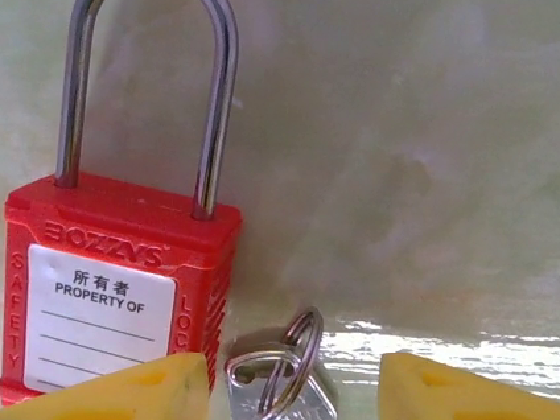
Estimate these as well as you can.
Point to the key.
(283, 406)
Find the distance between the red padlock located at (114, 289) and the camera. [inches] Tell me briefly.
It's about 3.6 in away.
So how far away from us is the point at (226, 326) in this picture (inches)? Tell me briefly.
Maybe 4.4 in.
